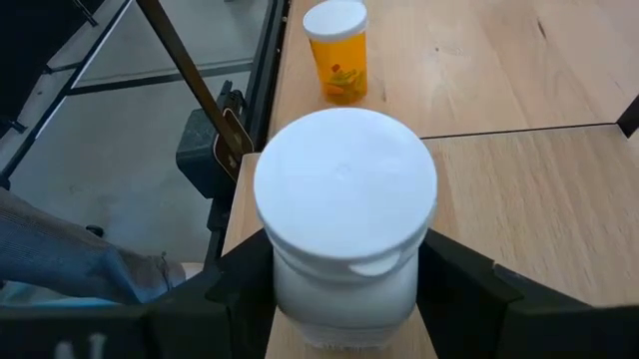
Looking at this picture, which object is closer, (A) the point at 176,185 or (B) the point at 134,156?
(A) the point at 176,185

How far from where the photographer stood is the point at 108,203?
1.387 m

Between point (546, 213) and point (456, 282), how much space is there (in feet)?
0.313

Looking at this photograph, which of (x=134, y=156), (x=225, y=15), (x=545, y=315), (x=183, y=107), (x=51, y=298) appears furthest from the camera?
(x=225, y=15)

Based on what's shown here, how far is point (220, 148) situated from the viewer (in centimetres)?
18.9

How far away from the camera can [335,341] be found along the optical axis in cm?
9.4

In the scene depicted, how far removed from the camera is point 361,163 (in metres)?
0.073

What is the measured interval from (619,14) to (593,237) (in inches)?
9.93

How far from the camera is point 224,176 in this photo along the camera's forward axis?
0.197 metres

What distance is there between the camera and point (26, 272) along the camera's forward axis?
0.622 meters

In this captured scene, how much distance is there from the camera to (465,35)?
29.1cm

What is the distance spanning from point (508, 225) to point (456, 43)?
209 millimetres

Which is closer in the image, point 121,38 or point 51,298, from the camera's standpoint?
point 51,298

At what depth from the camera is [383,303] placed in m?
0.078

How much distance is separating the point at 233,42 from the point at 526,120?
210.1 centimetres

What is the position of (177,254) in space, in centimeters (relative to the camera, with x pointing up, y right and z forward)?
(-28.0, -52.2, 117.8)

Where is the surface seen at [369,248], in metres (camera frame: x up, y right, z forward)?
(-0.014, 0.010, 0.062)
